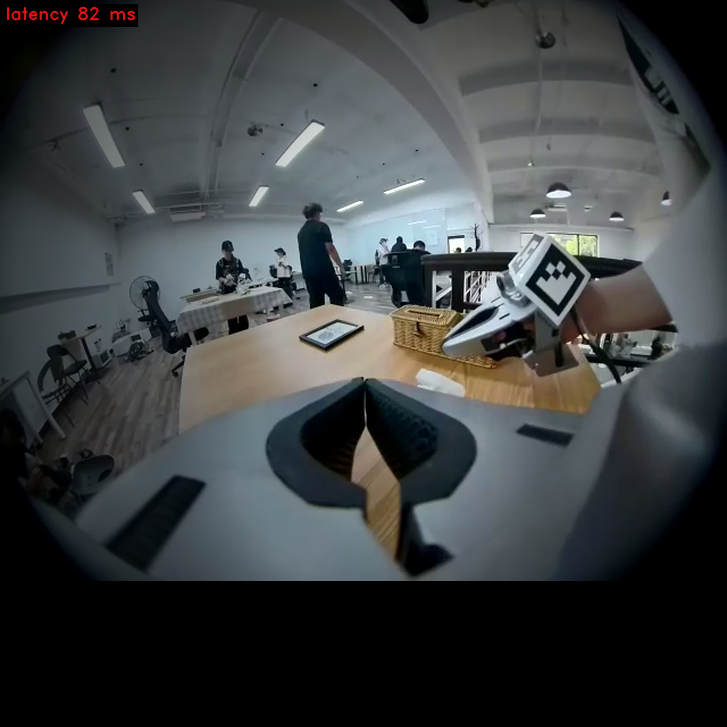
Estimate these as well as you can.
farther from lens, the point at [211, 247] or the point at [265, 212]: The point at [265, 212].
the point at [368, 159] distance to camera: 4.09 metres.
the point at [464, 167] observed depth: 1.89 metres.
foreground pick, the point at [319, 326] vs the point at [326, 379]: The point at [326, 379].
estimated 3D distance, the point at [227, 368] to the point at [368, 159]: 5.44 metres.
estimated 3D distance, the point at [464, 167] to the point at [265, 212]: 5.97 metres.
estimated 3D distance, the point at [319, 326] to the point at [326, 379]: 0.38 metres.
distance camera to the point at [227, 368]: 0.45 metres.
